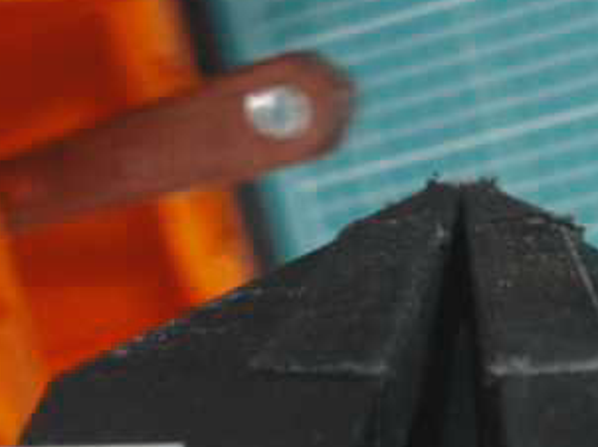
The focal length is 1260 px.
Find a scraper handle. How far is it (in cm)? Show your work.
Pixel: (173, 141)
Opposite edges: (161, 102), (191, 188)
Size in pixels = sqrt((191 - 161)**2 + (188 - 102)**2) = 91 px
Real size ~ 2.1 cm
Depth = focal length * real size / size in pixels = 1260 * 2.1 / 91 = 29.1 cm
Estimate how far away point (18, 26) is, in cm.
30.0
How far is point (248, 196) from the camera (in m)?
0.46
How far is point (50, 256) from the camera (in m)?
0.33
